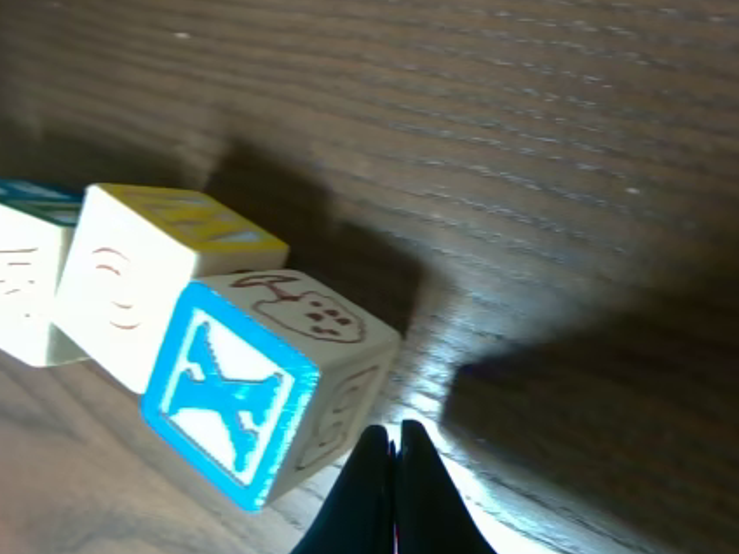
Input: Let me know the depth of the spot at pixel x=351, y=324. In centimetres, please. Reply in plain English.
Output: Close to 10.3 cm.
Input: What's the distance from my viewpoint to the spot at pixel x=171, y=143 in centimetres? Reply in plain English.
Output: Looks like 13.6 cm.
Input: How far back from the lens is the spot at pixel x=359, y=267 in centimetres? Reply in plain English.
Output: 11.4 cm from the camera.
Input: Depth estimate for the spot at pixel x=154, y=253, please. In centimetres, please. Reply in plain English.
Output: The spot at pixel x=154, y=253 sits about 10.1 cm away.
